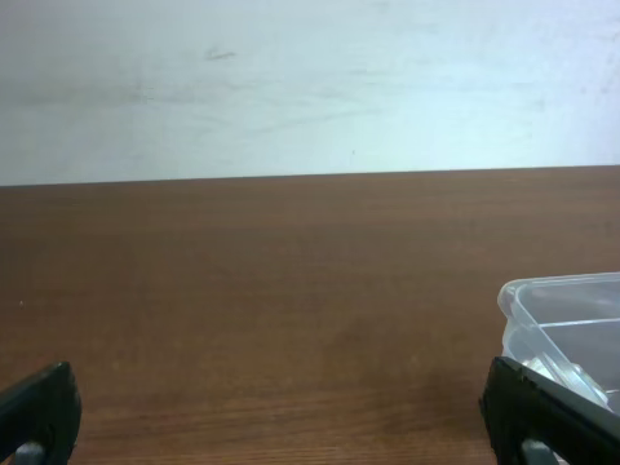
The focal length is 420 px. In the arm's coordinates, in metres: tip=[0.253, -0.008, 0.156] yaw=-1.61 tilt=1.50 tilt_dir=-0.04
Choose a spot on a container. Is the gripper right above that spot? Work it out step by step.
Container: at (610, 323)
Going straight down, the gripper lands: below the image
Error right in the image: about 0.203 m
Error up in the image: about 0.132 m
Image right, in the arm's axes = (cos(yaw), sin(yaw)) = (cos(-1.61), sin(-1.61)) = (-0.039, -0.999)
Image up, in the arm's axes = (-sin(yaw), cos(yaw)) = (0.999, -0.039)
Move = error right * image right + error up * image up = 0.203 * (-0.039, -0.999) + 0.132 * (0.999, -0.039) = (0.124, -0.208) m
Target = tip + move = (0.253, -0.008) + (0.124, -0.208) = (0.377, -0.216) m
Distance to move = sqrt(0.124^2 + (-0.208)^2) = 0.242 m
Lined up (within 0.02 m)? 0.242 >= 0.02, so no
